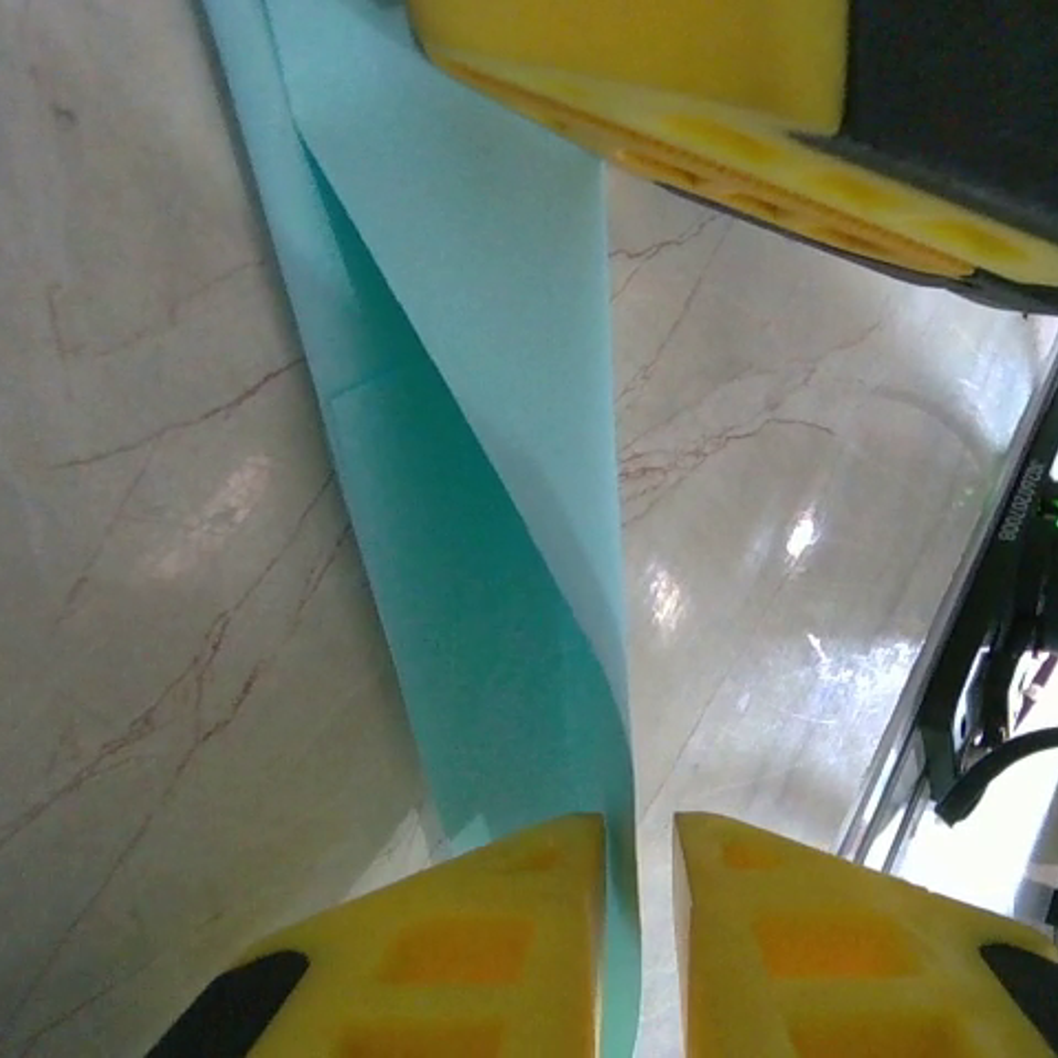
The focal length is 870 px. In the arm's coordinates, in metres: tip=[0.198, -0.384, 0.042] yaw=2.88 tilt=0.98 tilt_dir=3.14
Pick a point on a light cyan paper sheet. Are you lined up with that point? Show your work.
Light cyan paper sheet: at (435, 225)
Where the gripper would land if it went straight down: (508, 807)
Gap right in the picture ≈ -0.008 m
Gap up in the picture ≈ 0.065 m
Picture right, in the arm's axes = (cos(yaw), sin(yaw)) = (cos(2.88), sin(2.88)) = (-0.966, 0.259)
Picture up, in the arm's axes = (-sin(yaw), cos(yaw)) = (-0.259, -0.966)
Move = gap right * picture right + gap up * picture up = -0.008 * (-0.966, 0.259) + 0.065 * (-0.259, -0.966) = (-0.009, -0.065) m
New position = tip + move = (0.198, -0.384) + (-0.009, -0.065) = (0.189, -0.449) m
Length of the move = sqrt((-0.009)^2 + (-0.065)^2) = 0.066 m
Lined up (within 0.02 m)? 0.066 >= 0.02, so no
